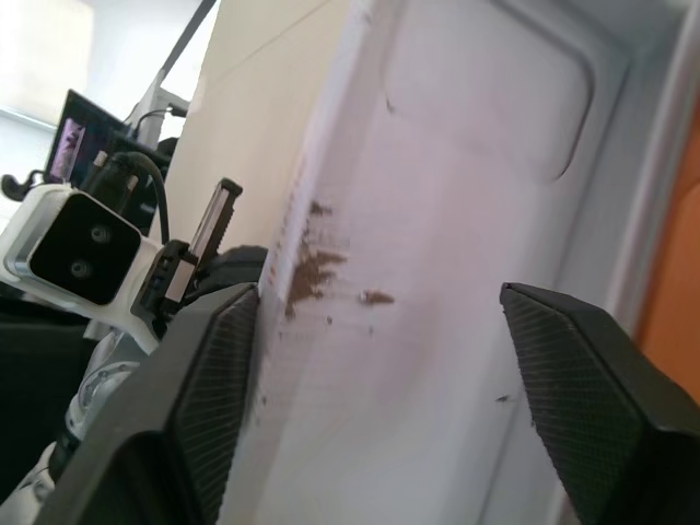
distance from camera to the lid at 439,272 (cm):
11.7
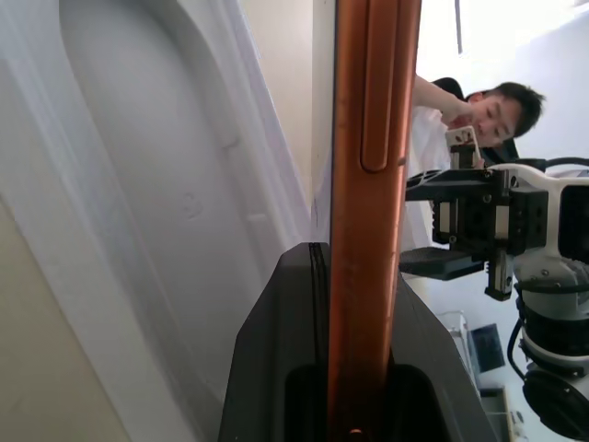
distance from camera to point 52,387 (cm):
9.1
